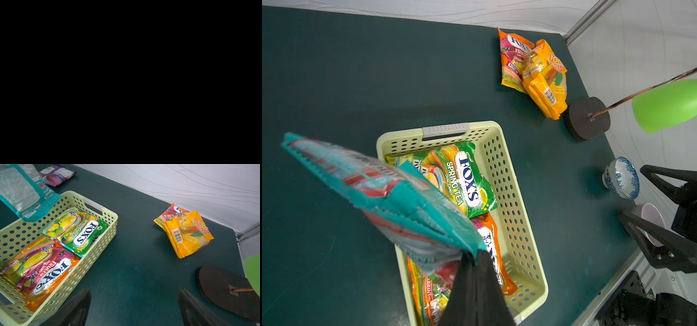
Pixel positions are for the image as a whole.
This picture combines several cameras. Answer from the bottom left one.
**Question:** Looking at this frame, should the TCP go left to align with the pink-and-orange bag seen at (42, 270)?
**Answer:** Yep.

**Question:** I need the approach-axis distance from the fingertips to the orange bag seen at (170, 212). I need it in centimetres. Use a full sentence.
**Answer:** For the fingertips to be even with the orange bag seen at (170, 212), the arm must advance 37.3 cm.

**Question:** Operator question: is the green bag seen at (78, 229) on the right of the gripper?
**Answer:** Nope.

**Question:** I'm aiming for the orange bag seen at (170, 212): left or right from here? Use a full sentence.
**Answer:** Compared with the jaws, the orange bag seen at (170, 212) is off to the right.

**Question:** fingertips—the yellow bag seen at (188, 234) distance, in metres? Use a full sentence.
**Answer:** The gap from the gripper tips to the yellow bag seen at (188, 234) is around 0.319 m.

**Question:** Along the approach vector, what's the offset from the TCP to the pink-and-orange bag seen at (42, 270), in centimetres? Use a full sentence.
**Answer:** The along-axis distance from the fingertips to the pink-and-orange bag seen at (42, 270) works out to 11.7 cm.

